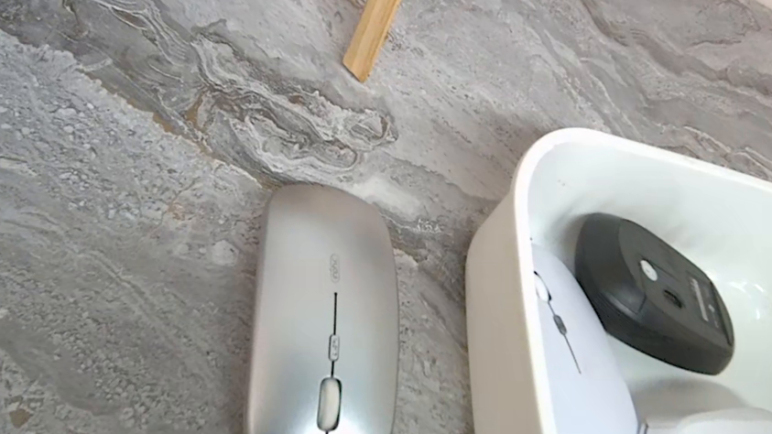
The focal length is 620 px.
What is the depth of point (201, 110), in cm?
26.9
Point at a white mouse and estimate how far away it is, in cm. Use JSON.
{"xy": [590, 395], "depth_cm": 25.2}
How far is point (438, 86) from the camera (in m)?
0.33
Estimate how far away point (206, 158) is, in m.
0.26
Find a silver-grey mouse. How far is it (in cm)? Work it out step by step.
Position in the image: (321, 399)
Edges: (253, 330), (397, 341)
Span in pixels = sqrt((397 - 253)**2 + (341 - 330)**2) = 144 px
Physical span ~ 5.3 cm
Distance = focal length * physical span / span in pixels = 620 * 5.3 / 144 = 22.8 cm
